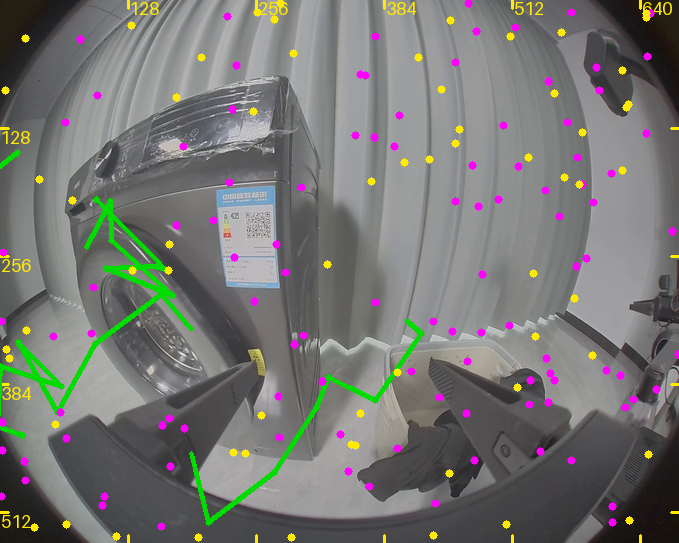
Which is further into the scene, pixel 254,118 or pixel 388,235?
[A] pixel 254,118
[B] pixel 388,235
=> B
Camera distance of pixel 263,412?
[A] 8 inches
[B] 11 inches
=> B
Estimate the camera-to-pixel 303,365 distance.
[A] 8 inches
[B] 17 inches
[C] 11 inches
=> C
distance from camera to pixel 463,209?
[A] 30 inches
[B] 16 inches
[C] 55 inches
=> A
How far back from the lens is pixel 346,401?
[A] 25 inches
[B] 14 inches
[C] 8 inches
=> A
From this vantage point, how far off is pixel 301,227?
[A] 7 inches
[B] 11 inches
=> B
